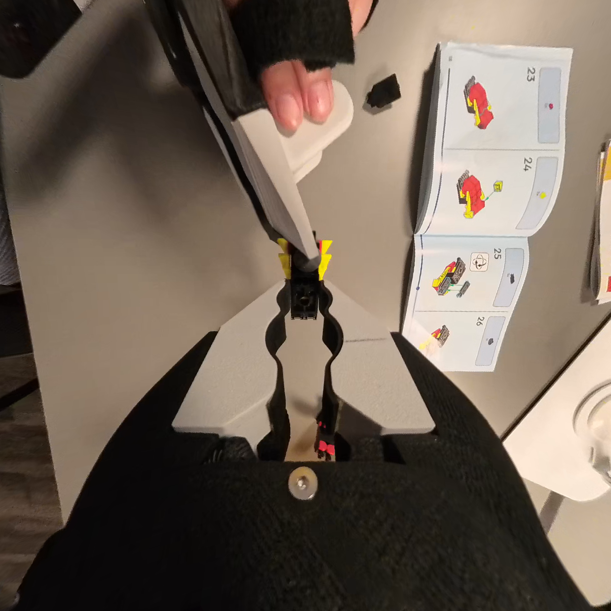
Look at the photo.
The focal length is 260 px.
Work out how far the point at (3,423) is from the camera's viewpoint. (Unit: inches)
41.4 inches
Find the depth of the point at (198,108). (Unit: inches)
7.6 inches
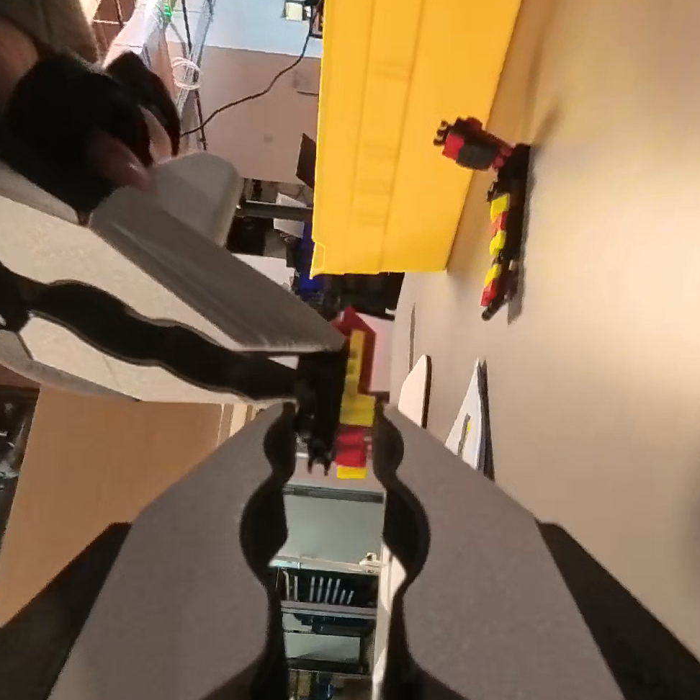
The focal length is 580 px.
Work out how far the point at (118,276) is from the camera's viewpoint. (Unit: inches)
5.9 inches
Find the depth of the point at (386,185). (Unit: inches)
16.3 inches
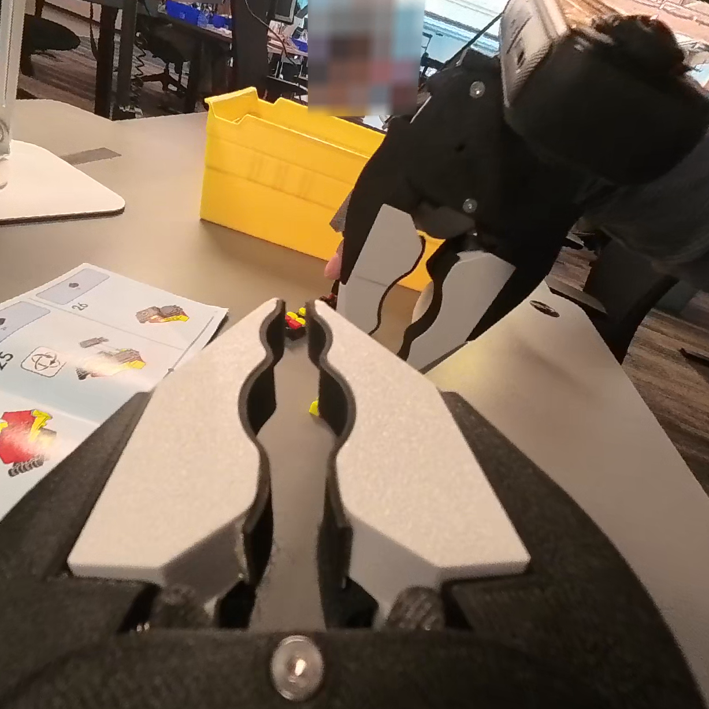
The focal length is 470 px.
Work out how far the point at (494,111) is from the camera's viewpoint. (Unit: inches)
7.3 inches
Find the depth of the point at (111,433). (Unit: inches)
3.2 inches
